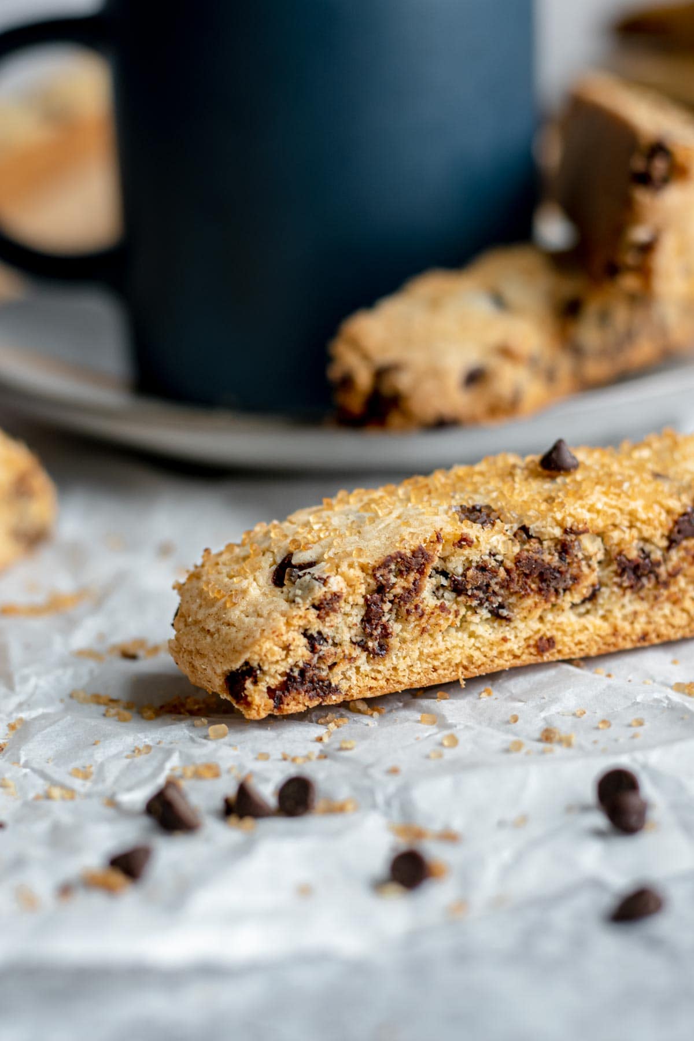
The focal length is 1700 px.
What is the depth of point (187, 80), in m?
0.33
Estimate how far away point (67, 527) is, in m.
0.34
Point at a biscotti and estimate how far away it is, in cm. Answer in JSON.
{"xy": [455, 346], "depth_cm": 31.9}
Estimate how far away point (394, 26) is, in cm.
32.7
